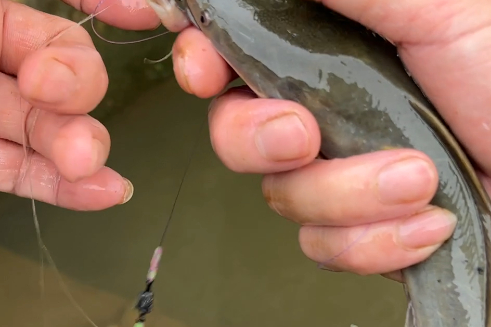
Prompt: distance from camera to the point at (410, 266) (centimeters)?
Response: 20.7

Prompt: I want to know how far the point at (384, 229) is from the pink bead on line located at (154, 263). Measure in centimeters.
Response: 6.4

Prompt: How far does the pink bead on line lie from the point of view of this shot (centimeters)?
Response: 23.2

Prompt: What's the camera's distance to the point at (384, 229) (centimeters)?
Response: 20.7

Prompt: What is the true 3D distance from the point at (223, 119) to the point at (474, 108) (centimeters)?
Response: 6.2

